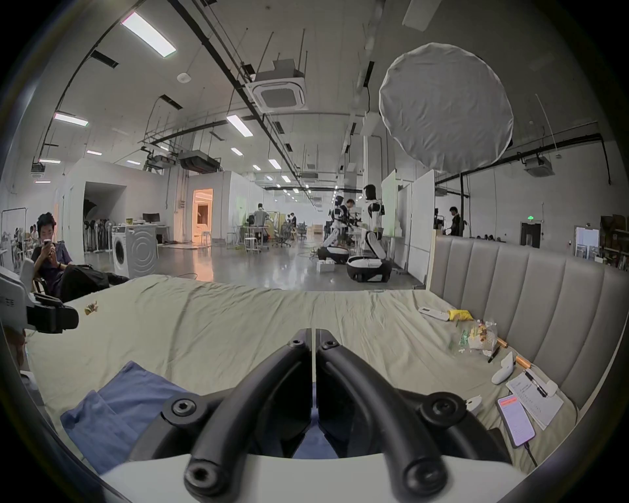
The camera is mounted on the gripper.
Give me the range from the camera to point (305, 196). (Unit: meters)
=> 7.01 m
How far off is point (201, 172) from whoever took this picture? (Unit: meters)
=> 6.18 m
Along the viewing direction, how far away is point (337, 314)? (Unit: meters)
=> 0.76 m
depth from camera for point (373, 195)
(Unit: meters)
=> 2.86 m
